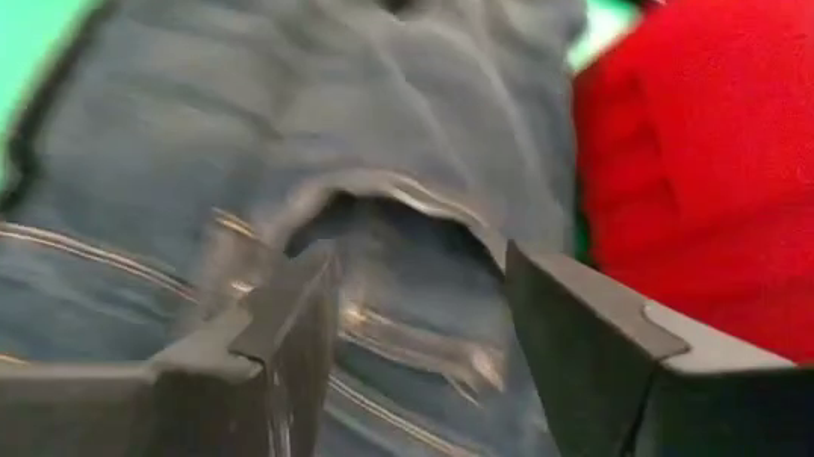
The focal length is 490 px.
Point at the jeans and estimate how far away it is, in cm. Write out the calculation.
Pixel: (273, 114)
Opposite edges: (35, 163), (571, 200)
Span in the image = sqrt((571 - 35)**2 + (200 - 163)**2) = 537 px
Actual span ~ 23.1 cm
Depth = focal length * actual span / span in the image = 490 * 23.1 / 537 = 21.1 cm
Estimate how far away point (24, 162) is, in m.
0.17
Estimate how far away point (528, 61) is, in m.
0.27
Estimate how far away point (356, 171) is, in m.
0.21
